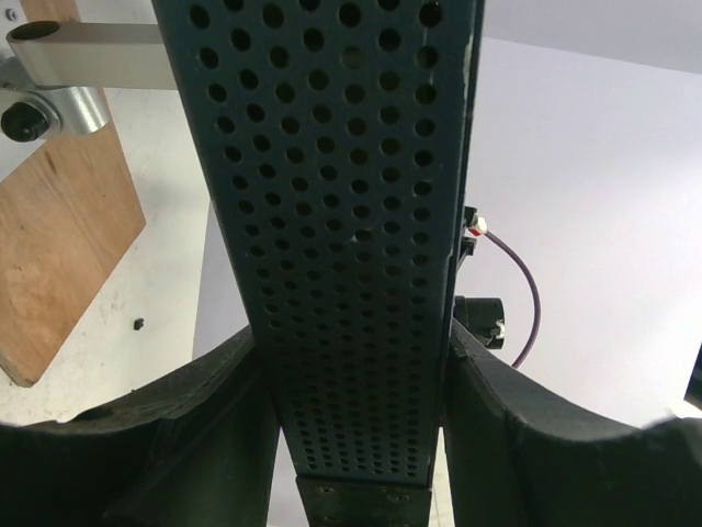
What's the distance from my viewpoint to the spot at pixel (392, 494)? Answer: 15cm
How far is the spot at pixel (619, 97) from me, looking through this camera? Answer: 83cm
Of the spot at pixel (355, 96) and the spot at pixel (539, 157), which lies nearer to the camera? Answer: the spot at pixel (355, 96)
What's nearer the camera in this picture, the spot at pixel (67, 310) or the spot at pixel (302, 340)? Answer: the spot at pixel (302, 340)
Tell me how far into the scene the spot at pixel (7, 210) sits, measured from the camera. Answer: 36cm
